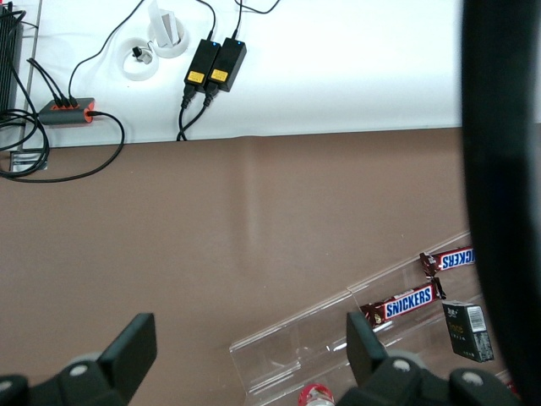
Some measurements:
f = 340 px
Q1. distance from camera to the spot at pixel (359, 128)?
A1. Around 67.9 cm.

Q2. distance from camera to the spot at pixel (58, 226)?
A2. Around 60.9 cm.

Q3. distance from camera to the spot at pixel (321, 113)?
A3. Around 67.4 cm.

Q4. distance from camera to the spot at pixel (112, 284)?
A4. Around 57.8 cm.

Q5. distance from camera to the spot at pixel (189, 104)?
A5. Around 65.7 cm.

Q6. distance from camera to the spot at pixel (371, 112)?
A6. Around 67.5 cm.

